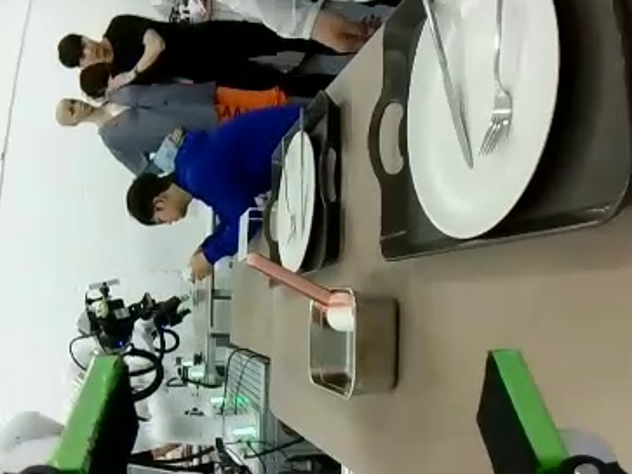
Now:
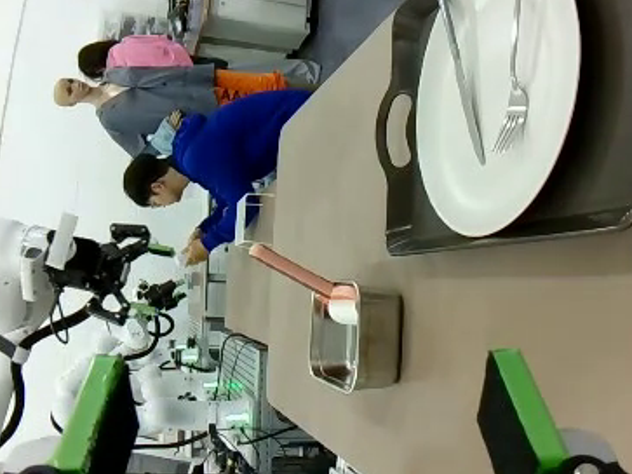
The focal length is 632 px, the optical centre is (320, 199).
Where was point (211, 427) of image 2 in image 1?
[218, 441]
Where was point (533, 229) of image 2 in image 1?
[520, 228]
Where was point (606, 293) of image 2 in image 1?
[592, 289]
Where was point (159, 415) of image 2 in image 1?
[166, 431]
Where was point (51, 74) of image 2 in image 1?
[53, 94]
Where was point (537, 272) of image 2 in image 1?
[525, 272]
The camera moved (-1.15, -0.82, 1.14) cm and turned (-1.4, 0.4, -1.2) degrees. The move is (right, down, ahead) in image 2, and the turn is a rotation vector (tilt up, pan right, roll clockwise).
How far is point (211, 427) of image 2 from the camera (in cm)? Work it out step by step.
In image 1: (218, 441)
Lens distortion: too large to triangulate
Depth by eye ≈ 219.7 cm
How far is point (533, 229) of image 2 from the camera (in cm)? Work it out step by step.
In image 1: (520, 228)
Lens distortion: too large to triangulate
Depth by eye ≈ 45.9 cm
